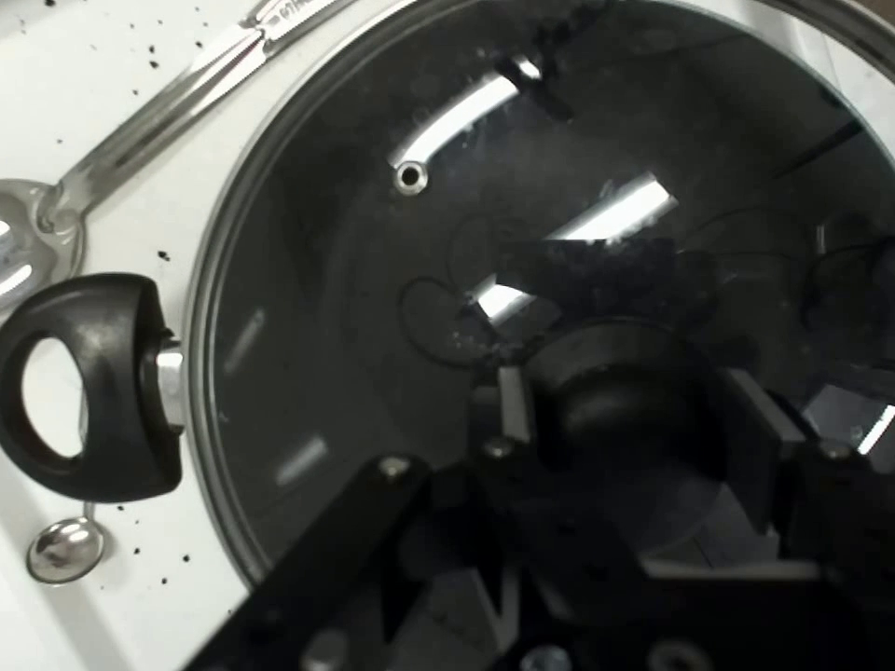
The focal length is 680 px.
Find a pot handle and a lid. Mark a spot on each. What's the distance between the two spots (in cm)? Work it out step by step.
Pot handle: pixel (124, 382), depth ≈ 23.3 cm
Lid: pixel (315, 280), depth ≈ 22.3 cm
Gap across the image ≈ 7.6 cm
Depth gap = 23.3 − 22.3 = 1.0 cm
Straight-line distance = √(gap across the image² + depth gap²) = √(7.6² + 1.0²) = 7.7 cm
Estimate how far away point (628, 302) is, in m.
0.217
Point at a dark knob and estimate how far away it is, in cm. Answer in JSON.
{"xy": [631, 409], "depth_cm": 16.1}
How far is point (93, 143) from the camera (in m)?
0.335
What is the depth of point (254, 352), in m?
0.225
